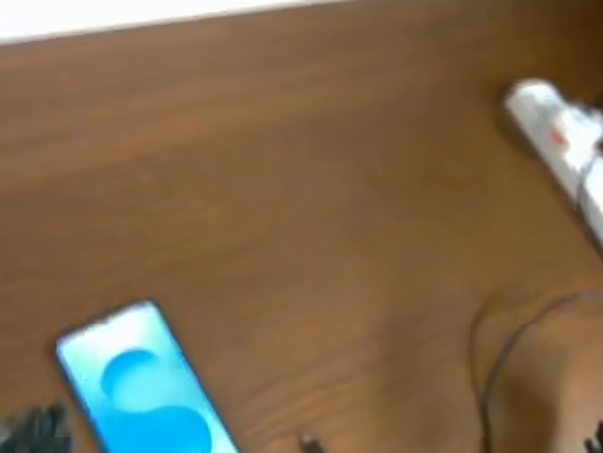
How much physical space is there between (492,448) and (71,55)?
1.674 ft

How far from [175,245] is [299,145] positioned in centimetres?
16.3

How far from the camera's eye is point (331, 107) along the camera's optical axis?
0.603m

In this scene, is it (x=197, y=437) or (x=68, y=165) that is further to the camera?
(x=68, y=165)

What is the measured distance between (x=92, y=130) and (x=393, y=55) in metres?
0.347

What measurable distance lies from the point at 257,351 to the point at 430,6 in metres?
0.516

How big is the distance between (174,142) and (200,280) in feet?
0.454

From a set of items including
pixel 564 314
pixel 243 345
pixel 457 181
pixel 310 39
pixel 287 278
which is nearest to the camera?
pixel 243 345

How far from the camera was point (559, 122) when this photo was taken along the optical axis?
604 millimetres

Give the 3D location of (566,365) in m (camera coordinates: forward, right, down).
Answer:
(0.516, 0.248, 0.130)

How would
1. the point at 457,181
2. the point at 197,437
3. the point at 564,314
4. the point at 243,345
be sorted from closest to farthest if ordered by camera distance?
the point at 197,437
the point at 243,345
the point at 564,314
the point at 457,181

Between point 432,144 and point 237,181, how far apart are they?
22.2 cm

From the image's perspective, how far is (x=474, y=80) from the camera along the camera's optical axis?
687mm

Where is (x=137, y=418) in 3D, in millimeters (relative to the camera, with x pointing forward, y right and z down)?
(398, -112, 132)

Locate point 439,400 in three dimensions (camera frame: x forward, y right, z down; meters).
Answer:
(0.467, 0.115, 0.145)

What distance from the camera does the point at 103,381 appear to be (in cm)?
40.5

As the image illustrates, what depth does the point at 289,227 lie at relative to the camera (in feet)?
1.690

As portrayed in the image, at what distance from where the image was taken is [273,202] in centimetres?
52.5

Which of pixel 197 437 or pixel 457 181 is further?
pixel 457 181

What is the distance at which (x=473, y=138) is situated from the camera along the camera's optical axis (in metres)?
0.635

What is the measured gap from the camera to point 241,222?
50.6cm

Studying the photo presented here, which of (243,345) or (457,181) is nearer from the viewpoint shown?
(243,345)

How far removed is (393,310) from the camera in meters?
0.499
